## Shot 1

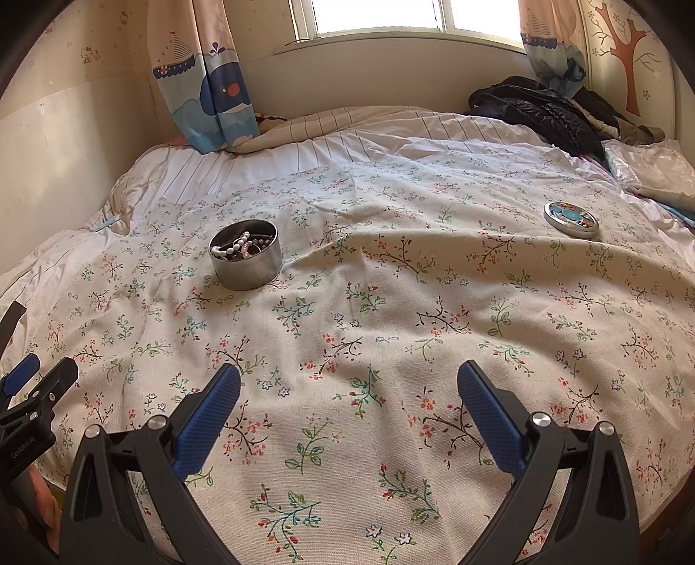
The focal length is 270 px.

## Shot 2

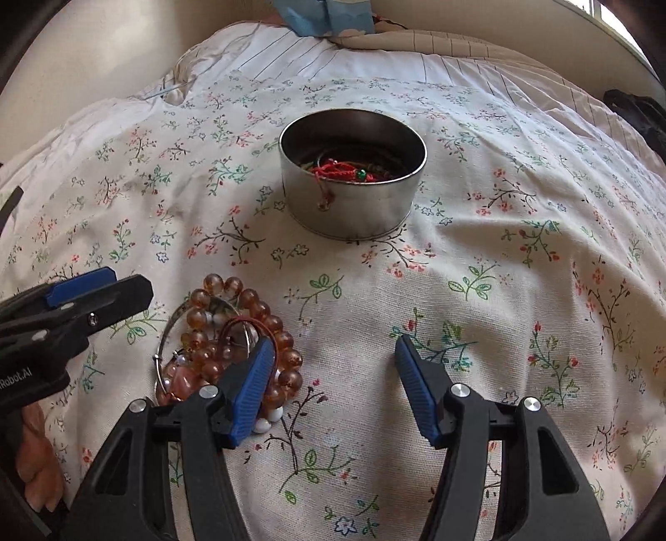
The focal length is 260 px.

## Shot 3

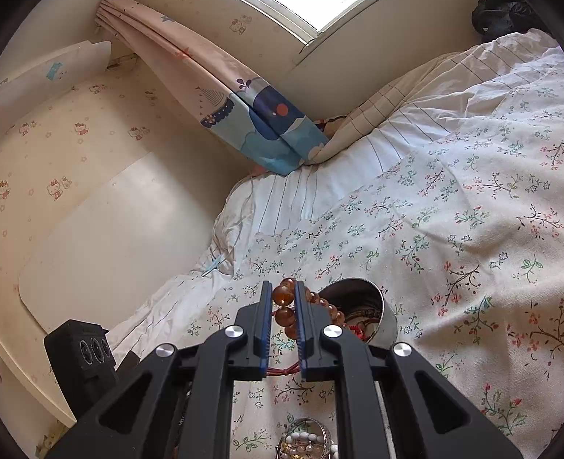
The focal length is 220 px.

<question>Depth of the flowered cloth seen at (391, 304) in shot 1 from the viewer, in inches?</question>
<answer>About 10.4 inches</answer>
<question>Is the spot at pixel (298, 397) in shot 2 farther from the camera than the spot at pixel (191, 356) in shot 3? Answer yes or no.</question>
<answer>Yes</answer>
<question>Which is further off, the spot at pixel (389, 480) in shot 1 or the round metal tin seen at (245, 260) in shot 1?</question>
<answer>The round metal tin seen at (245, 260) in shot 1</answer>
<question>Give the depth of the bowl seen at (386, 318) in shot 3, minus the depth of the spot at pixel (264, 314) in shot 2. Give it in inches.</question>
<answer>1.8 inches</answer>
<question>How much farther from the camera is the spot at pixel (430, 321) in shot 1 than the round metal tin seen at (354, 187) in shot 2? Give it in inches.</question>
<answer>4.6 inches</answer>
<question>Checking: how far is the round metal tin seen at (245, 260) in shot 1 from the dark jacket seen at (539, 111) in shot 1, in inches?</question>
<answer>About 39.4 inches</answer>
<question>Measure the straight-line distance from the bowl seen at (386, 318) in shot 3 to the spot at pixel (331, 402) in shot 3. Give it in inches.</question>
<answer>About 4.1 inches</answer>
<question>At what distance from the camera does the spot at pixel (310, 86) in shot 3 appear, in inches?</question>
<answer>About 34.5 inches</answer>
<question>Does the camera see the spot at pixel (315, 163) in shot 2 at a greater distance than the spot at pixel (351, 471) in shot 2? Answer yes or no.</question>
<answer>Yes</answer>
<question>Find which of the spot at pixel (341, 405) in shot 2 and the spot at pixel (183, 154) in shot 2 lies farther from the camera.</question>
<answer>The spot at pixel (183, 154) in shot 2</answer>
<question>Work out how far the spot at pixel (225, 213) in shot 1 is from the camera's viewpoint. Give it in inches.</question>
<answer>About 19.9 inches</answer>
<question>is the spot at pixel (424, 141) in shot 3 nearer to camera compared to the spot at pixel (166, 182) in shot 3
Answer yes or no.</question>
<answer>Yes</answer>
